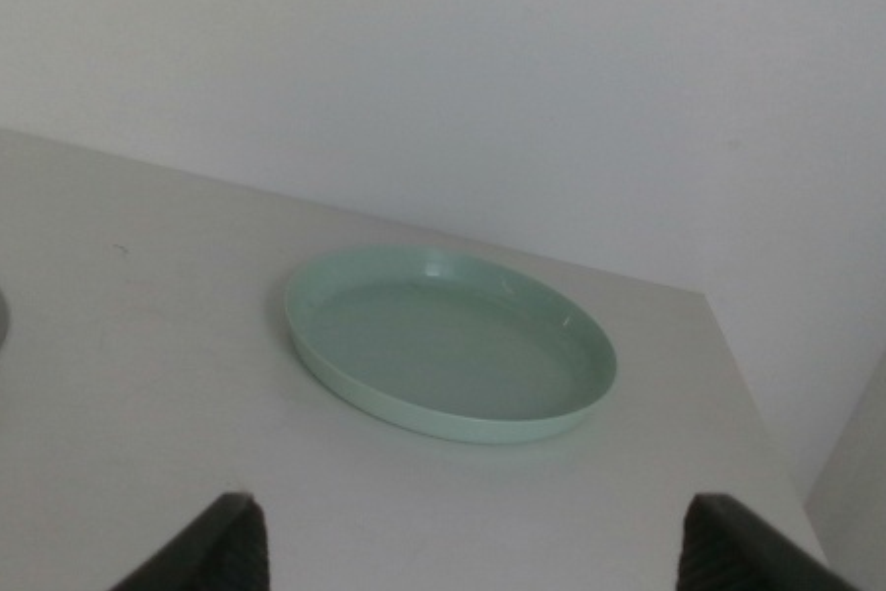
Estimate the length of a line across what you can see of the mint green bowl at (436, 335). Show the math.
True size ≈ 18.1 cm
Opposite edges: (286, 304), (611, 385)
Size in pixels = √((611 − 286)² + (385 − 304)²) = 335 px
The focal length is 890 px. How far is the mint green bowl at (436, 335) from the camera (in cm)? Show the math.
Depth = focal length × true size ÷ size in pixels = 890 × 18.1 ÷ 335 = 48.1 cm
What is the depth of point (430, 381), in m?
0.470
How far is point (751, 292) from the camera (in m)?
0.669
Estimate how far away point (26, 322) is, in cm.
43.7
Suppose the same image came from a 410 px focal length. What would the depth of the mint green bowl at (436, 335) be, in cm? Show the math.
Depth = focal length × true size ÷ size in pixels = 410 × 18.1 ÷ 335 = 22.2 cm
